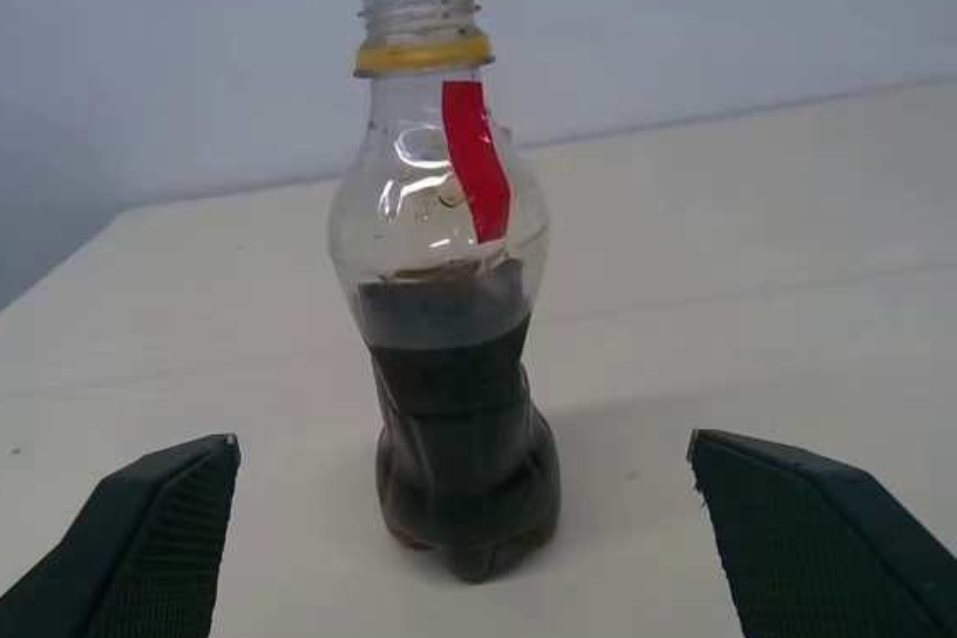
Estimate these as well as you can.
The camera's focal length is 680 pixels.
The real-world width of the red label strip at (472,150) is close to 0.4 inches.
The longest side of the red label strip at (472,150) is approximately 1.4 inches.
